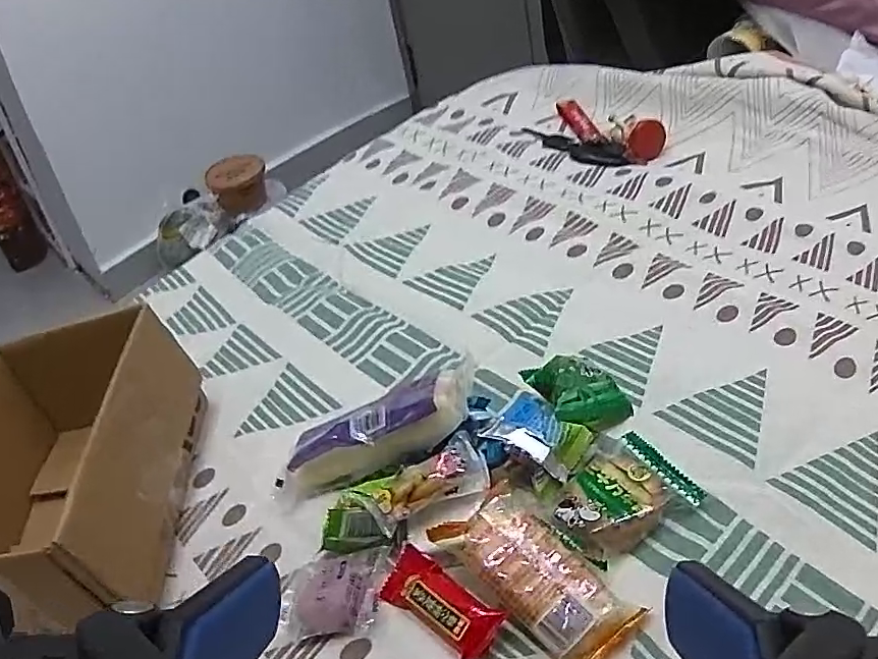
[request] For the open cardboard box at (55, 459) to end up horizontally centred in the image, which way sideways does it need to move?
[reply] Right.
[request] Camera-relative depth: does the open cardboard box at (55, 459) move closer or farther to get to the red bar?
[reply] Closer.
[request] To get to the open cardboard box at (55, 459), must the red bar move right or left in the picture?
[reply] Left.
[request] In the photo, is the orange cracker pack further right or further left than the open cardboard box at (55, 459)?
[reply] Right.
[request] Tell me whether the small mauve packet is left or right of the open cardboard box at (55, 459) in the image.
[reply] Right.
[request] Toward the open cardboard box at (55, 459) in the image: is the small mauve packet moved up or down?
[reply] Up.
